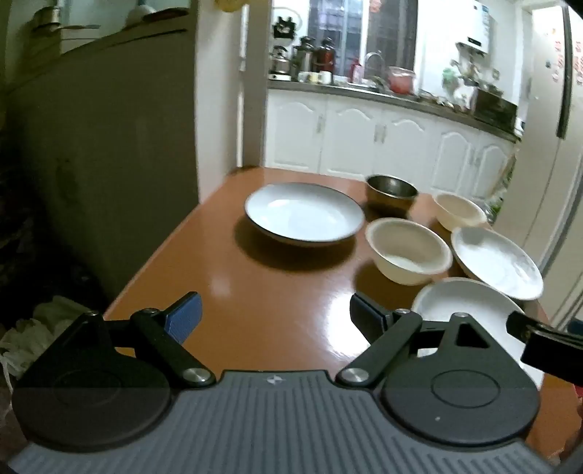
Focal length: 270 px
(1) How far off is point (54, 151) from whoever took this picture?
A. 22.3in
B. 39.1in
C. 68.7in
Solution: A
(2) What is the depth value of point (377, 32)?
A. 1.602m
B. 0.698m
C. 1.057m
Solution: A
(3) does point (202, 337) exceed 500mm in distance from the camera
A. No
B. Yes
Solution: A
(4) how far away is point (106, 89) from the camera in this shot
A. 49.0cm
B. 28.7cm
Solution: A
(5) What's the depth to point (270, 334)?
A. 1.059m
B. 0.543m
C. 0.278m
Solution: C
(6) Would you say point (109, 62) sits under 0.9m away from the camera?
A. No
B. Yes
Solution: B
